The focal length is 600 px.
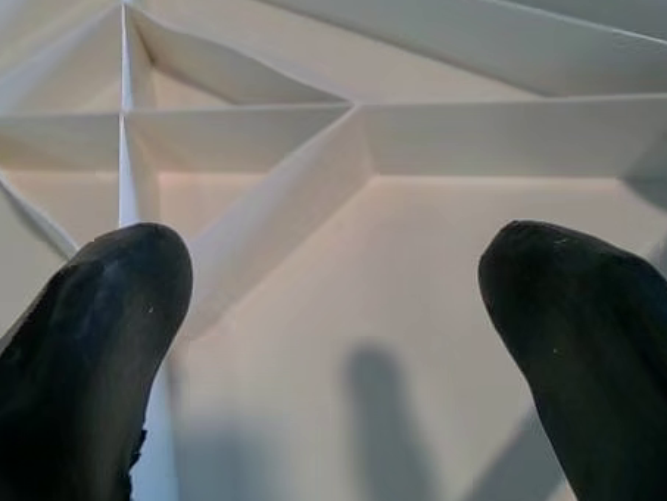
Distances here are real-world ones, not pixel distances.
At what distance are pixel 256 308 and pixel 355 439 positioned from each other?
0.049 meters

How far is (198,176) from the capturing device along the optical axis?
214mm

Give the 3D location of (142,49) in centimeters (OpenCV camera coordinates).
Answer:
(-8.7, -9.1, 26.0)

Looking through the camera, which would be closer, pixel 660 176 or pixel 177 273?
pixel 177 273

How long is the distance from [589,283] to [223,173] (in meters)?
0.157

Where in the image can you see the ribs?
(239,136)

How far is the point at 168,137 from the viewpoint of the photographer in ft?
0.686

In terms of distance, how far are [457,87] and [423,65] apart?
19 millimetres

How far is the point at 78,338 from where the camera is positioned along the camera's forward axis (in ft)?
0.207

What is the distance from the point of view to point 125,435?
77 millimetres

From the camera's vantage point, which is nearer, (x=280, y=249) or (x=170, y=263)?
(x=170, y=263)

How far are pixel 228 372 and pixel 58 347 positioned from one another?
105mm

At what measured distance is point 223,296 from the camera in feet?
0.573

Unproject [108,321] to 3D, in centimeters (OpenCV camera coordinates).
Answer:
(-2.7, 0.8, 6.9)

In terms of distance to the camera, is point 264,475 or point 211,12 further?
point 211,12

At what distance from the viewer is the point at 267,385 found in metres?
0.159

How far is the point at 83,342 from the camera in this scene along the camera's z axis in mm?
64

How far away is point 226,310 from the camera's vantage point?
0.575 feet
